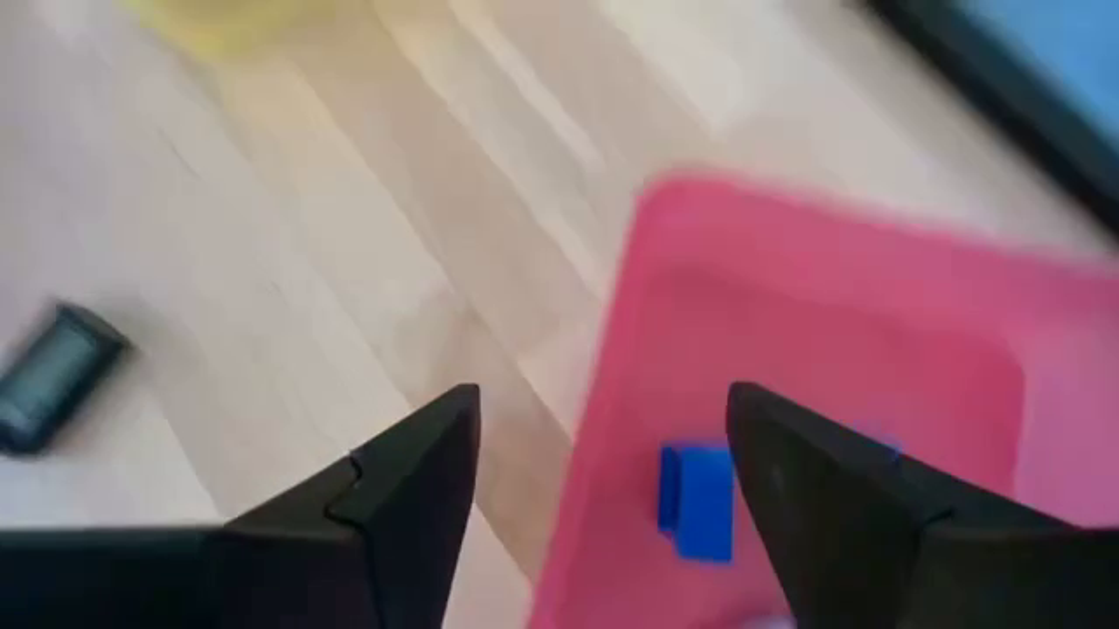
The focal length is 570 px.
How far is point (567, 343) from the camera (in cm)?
25.1
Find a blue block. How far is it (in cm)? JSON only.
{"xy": [696, 497], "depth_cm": 17.5}
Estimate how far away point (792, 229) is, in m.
0.205
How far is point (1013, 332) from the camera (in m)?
0.229
